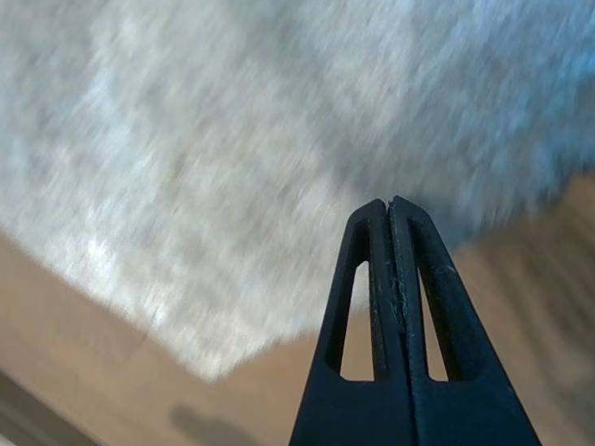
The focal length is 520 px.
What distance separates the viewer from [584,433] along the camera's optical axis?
20.5cm

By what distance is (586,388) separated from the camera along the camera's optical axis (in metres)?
0.188

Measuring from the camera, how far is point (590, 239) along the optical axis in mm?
148

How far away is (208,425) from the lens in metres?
0.438

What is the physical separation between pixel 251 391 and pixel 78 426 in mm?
410

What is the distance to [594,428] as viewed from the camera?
20.1 cm

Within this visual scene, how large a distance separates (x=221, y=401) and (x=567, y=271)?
0.293 metres

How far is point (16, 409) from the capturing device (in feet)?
2.090

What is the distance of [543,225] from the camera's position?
15.2 centimetres

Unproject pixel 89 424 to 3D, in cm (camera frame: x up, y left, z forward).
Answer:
(-23.7, 24.2, 62.6)

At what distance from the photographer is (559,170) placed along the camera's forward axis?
0.134m

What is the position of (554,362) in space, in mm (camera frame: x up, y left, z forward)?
(-53, -98, 188)

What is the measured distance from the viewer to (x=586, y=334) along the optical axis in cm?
17.2

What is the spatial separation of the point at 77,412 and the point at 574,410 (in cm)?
57.4

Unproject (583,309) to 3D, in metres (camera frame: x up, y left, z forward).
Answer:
(-0.029, -0.096, 0.166)
